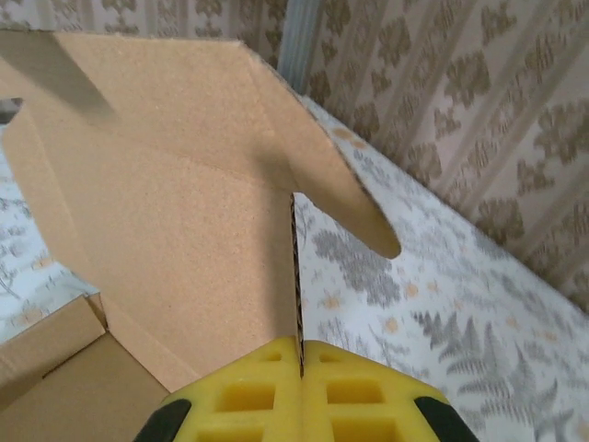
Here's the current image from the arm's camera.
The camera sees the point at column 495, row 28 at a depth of 43.4 cm.
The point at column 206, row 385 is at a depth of 6.8 cm.
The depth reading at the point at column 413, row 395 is 6.4 cm.
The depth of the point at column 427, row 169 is 56.4 cm.
